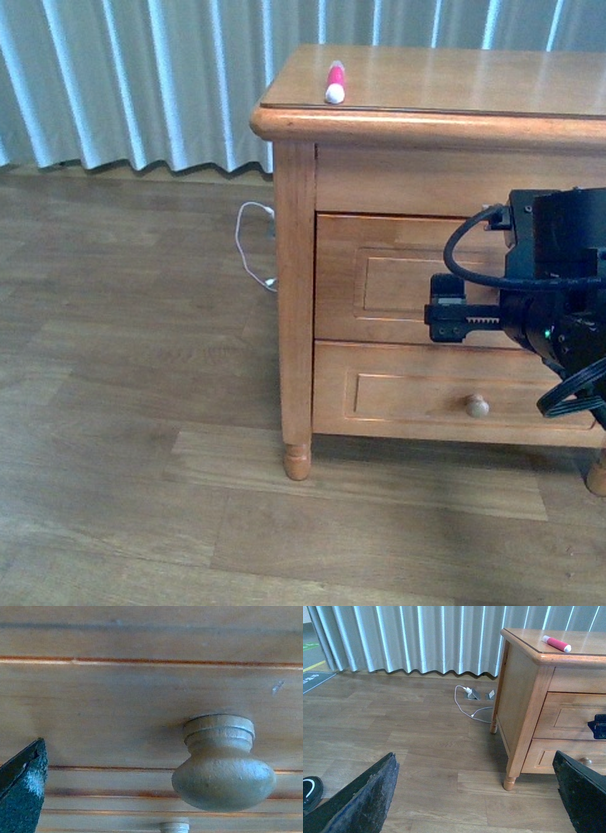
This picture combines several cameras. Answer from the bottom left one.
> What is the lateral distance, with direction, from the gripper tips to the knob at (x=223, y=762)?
0.8 centimetres to the right
